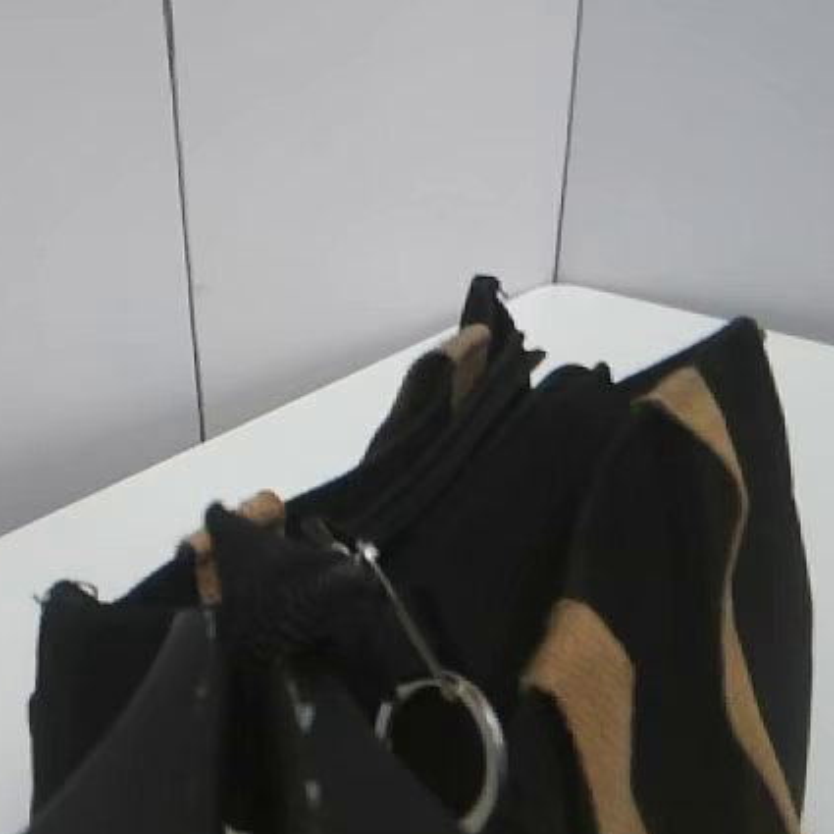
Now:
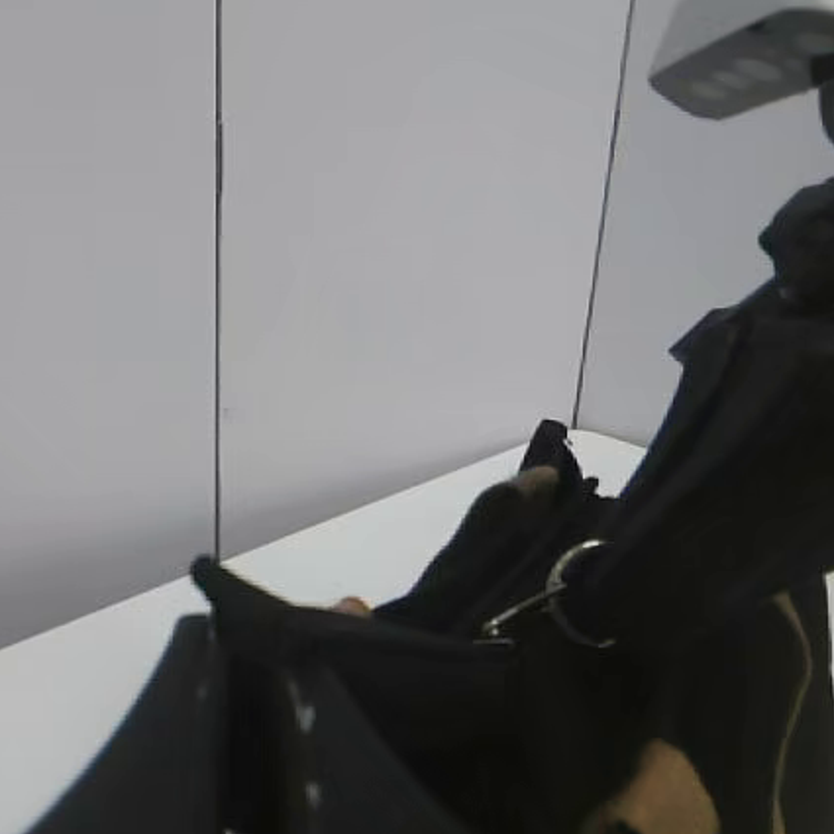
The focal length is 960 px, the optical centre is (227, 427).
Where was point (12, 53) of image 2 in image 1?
out of view
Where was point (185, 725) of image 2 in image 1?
on the gripper
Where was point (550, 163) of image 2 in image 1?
out of view
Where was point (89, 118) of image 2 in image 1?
out of view
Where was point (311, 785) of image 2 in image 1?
on the gripper
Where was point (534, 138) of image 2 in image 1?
out of view
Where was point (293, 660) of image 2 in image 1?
on the gripper
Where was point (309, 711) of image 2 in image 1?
on the gripper
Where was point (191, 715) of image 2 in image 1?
on the gripper
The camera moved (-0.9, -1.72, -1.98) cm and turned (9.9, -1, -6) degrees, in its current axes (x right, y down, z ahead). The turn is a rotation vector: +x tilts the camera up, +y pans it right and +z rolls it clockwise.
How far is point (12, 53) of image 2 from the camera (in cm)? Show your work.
Same point in image 1: out of view, so can't triangulate
Depth ≈ 51.1 cm
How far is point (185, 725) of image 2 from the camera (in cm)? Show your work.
Same point in image 1: it moves with the camera, so can't triangulate
Depth ≈ 8.9 cm
